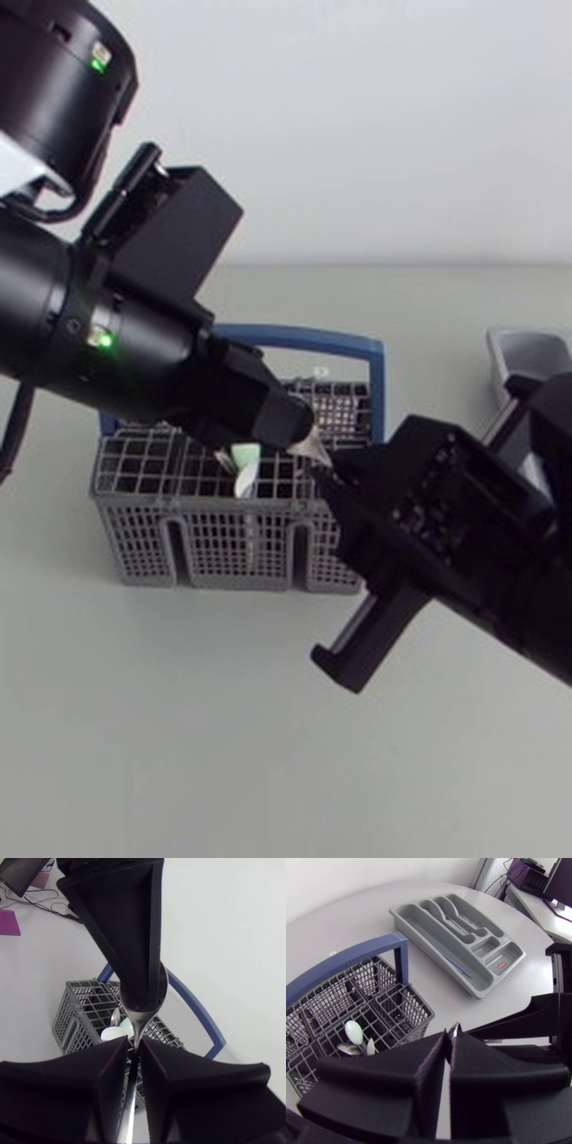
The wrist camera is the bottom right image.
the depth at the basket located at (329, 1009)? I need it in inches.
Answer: 8.7 inches.
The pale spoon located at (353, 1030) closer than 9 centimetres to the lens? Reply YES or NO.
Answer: NO
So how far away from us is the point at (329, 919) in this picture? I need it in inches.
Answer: It's roughly 19.0 inches from the lens.
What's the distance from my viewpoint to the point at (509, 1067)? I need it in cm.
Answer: It's 4.5 centimetres away.
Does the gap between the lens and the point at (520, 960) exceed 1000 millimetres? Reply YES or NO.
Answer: NO
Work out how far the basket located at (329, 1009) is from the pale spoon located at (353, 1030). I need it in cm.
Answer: 6.7 centimetres or so.
